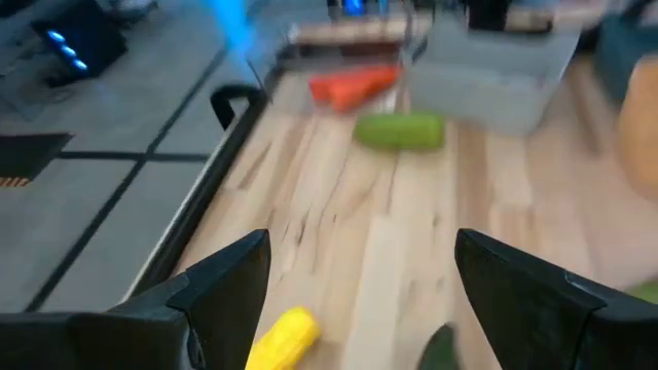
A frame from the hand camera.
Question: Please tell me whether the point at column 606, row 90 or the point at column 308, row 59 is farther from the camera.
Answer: The point at column 308, row 59.

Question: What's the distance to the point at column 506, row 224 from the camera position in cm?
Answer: Approx. 35.6cm.

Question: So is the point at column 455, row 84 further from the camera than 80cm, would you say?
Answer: Nope.

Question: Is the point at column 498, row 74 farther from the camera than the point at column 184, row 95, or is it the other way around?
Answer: The point at column 184, row 95.

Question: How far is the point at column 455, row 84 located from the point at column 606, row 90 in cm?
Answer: Approx. 21.5cm.

